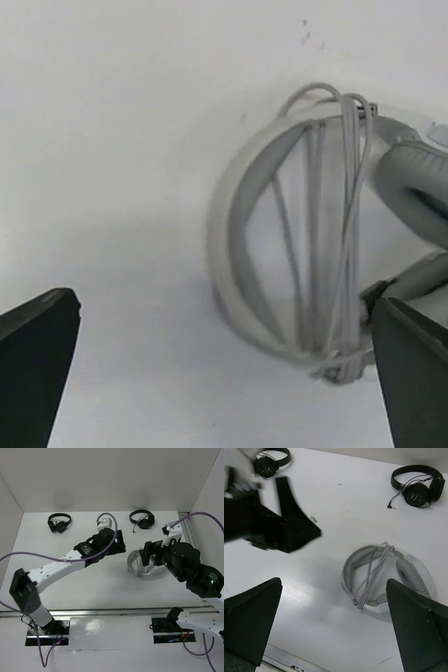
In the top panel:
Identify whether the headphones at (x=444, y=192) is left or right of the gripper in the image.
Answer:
right
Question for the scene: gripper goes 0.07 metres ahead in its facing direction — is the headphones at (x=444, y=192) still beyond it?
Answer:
yes
